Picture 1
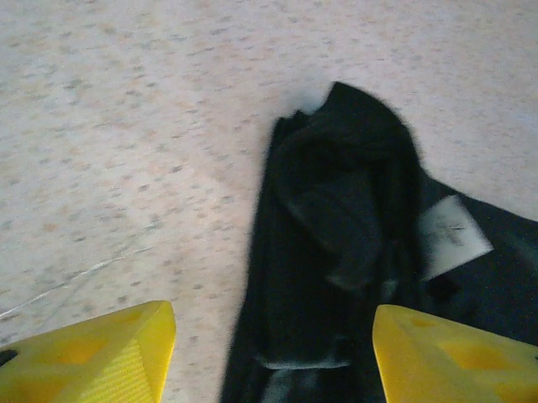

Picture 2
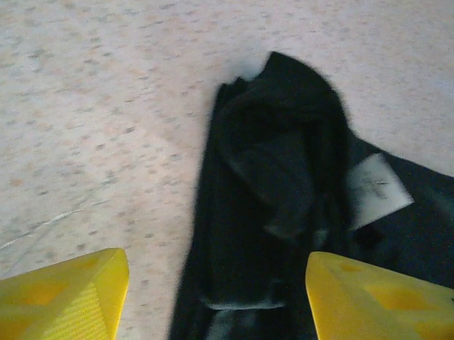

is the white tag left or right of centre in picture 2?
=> Right
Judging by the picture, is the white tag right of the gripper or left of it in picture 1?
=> Right
